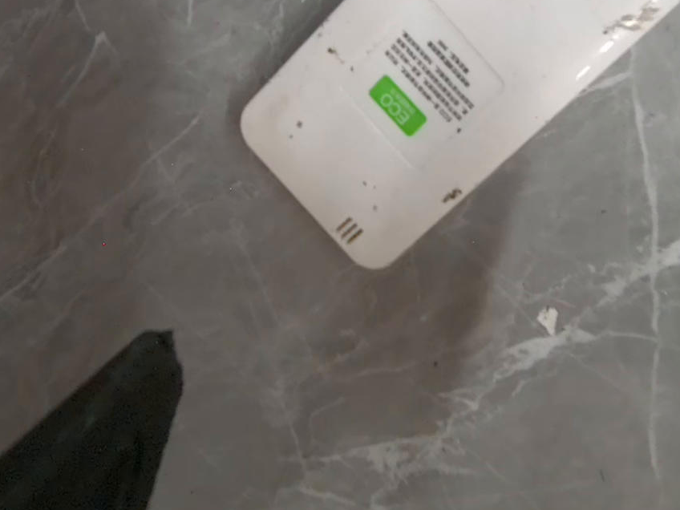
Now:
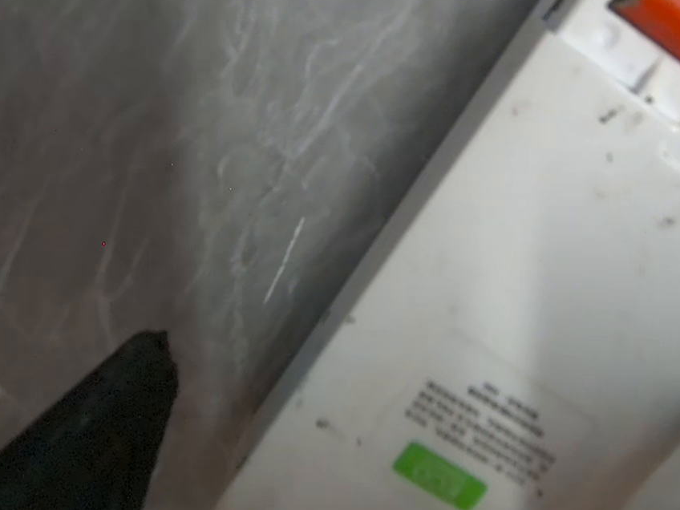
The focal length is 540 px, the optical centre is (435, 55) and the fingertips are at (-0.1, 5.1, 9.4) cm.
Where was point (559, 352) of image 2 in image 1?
[489, 27]
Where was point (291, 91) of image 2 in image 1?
out of view
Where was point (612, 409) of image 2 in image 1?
[515, 74]
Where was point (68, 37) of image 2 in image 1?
out of view
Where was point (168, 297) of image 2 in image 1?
out of view
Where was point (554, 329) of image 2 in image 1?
[488, 10]
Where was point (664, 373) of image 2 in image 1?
[551, 53]
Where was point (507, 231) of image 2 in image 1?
out of view
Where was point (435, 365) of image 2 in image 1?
[410, 20]
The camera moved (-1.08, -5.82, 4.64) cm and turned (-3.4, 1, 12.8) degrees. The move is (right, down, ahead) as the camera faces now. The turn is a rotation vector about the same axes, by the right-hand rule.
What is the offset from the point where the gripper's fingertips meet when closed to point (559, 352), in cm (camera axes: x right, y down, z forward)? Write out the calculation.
Match in image 1: (489, 27)
Lens distortion: small
With the camera's turn undone = (489, 27) rotated by (3.4, -1, -12.8) degrees = (469, -15)
Shift in y = -15 - 352 = -367 px
Pixels from centre = -15 - 55 = -70 px
Depth = (focal length * move down - pixels from centre * move ahead) / shift = (540 * (-5.82) - (-70) * 4.64) / (-367) = (-3142.8 - (-324.8)) / (-367) = -2818 / (-367) = 7.7 cm
Right of the camera: about 1.8 cm
Down from the camera: about 4.0 cm
From the fingertips = (right, down, depth) - fingertips = (1.8, 4.0, 7.7) - (-0.1, 5.1, 9.4) = (1.9, -1.1, -1.7) cm
Would closing now pinch that exact spot? maybe
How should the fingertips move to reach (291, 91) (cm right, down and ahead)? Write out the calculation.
Match in image 1: out of view, so can't triangulate
Depth: about 9.2 cm
Right of the camera = (x - centre x) * depth / focal length = (291 - 435) * 9.2 / 540 = -2.5 cm
Down from the camera = (y - centre y) * depth / focal length = (91 - 55) * 9.2 / 540 = 0.6 cm
From the fingertips = (right, down, depth) - fingertips = (-2.5, 0.6, 9.2) - (-0.1, 5.1, 9.4) = (-2.4, -4.5, -0.2) cm
Would closing now pinch that exact spot? no
